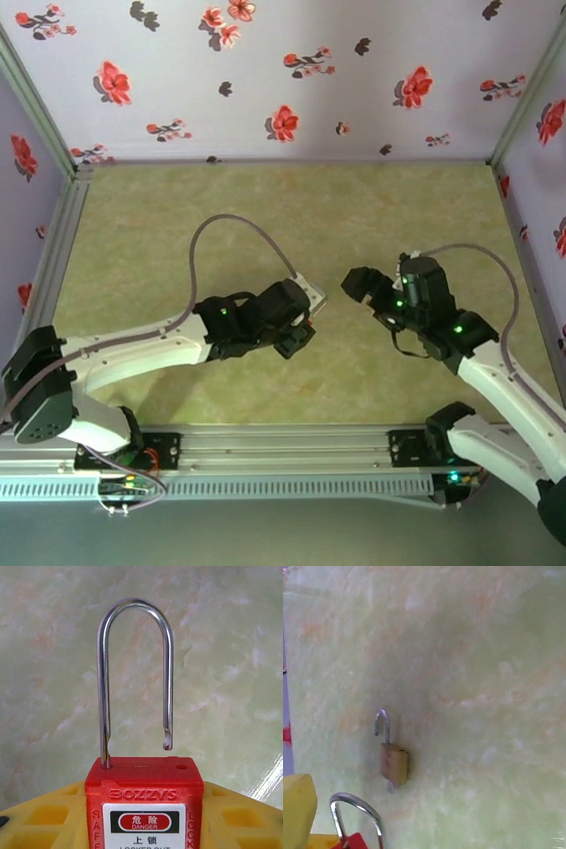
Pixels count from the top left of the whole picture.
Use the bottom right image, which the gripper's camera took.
(1) How far are the tips of the gripper jaws from the tiny grey stub located at <390, 787>?
A. 69.2 cm
B. 33.4 cm
C. 16.1 cm
Solution: B
(2) How far does the arm still need to advance before the fingertips are even with the small brass padlock located at <392, 762>?
A. 47.7 cm
B. 21.8 cm
Solution: B
(3) Must the end effector translate rightward to align with the small brass padlock located at <392, 762>?
A. No
B. Yes
Solution: A
